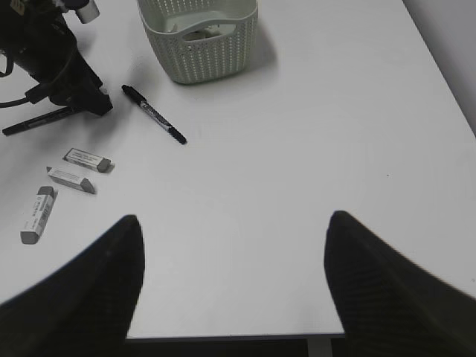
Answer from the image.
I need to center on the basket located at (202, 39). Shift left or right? left
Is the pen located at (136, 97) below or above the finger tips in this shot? above
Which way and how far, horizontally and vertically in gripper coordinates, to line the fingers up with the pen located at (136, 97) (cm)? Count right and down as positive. (-12.7, 4.8)
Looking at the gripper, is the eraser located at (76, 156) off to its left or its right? left
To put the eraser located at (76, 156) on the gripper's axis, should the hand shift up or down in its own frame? down
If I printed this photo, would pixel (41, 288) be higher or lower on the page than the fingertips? lower
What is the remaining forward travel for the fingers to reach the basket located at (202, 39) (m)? 0.399
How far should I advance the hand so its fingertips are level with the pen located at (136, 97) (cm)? 39.1
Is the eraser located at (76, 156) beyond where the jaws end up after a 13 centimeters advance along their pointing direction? yes
